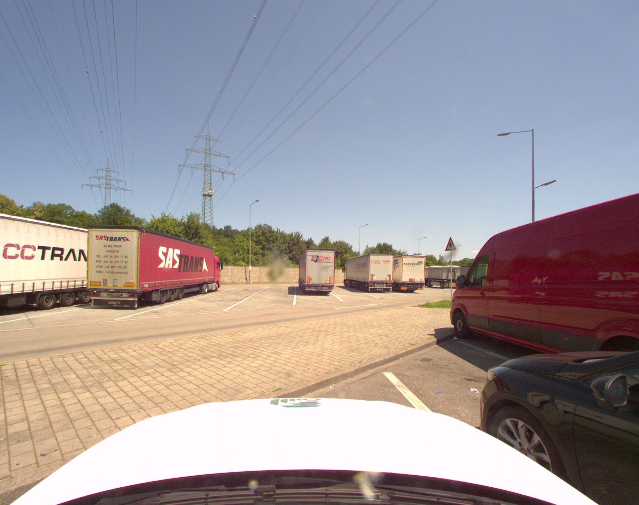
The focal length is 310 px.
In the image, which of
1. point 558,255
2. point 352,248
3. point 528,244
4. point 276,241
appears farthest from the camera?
point 352,248

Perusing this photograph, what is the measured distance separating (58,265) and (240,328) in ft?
37.5

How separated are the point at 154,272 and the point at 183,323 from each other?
23.1 feet

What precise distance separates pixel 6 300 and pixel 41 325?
3.51 meters

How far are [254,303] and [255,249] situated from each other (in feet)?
115

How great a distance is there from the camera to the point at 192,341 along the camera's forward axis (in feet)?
21.7

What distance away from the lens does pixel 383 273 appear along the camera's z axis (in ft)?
107

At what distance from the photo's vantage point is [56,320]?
10.9 m

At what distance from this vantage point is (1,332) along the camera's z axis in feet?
28.2

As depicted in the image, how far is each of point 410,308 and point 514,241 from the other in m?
8.77

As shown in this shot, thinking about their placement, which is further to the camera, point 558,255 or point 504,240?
point 504,240

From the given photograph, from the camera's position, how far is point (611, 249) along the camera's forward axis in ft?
14.2

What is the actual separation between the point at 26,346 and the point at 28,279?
8.21 meters

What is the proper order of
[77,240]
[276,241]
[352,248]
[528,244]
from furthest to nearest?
[352,248], [276,241], [77,240], [528,244]

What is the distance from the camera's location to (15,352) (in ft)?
19.3

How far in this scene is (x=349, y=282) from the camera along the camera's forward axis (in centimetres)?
4384

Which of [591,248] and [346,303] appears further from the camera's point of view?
[346,303]

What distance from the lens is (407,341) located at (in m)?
7.27

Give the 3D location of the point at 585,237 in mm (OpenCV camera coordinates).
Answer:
(3676, -178, 4762)

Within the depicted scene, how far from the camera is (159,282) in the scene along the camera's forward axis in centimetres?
1649

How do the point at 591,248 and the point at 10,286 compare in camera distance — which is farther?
the point at 10,286

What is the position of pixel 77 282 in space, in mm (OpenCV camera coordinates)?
(-12819, 1546, 15284)

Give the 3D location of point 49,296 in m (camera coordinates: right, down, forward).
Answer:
(-12.85, 2.02, 13.57)
